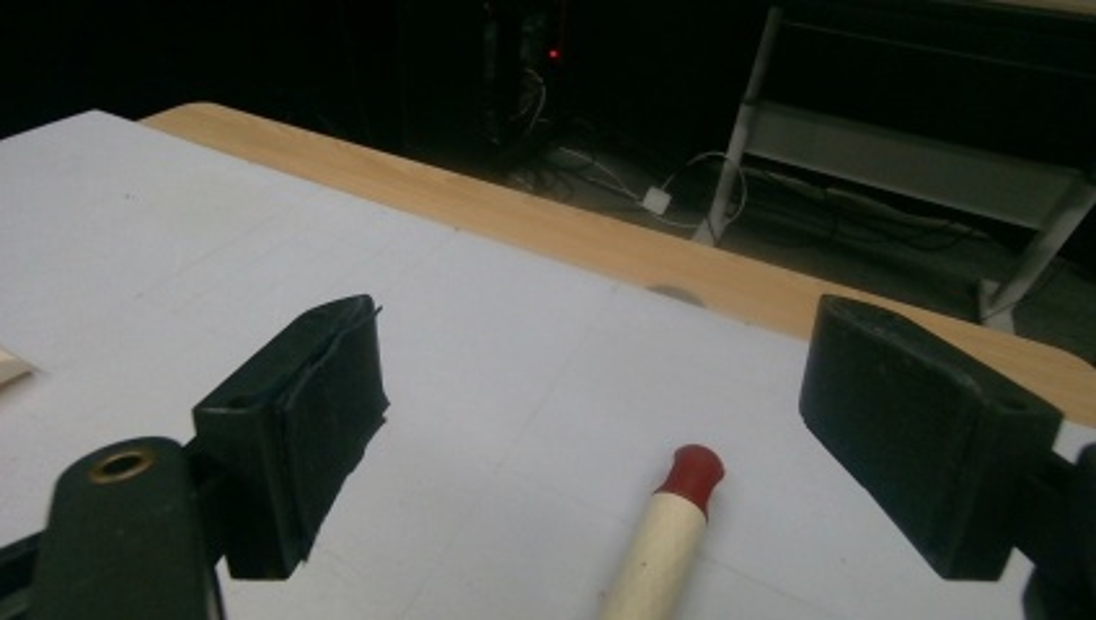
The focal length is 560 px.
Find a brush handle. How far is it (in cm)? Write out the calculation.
Location: (629, 595)
Edge pixels: (638, 527), (693, 549)
Apparent span = √((693 − 638)² + (549 − 527)²) = 59 px
Real span ≈ 2.1 cm
Distance = focal length × real span / apparent span = 560 × 2.1 / 59 = 19.9 cm
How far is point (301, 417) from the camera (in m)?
0.069
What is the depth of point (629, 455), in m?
0.255
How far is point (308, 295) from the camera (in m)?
0.329
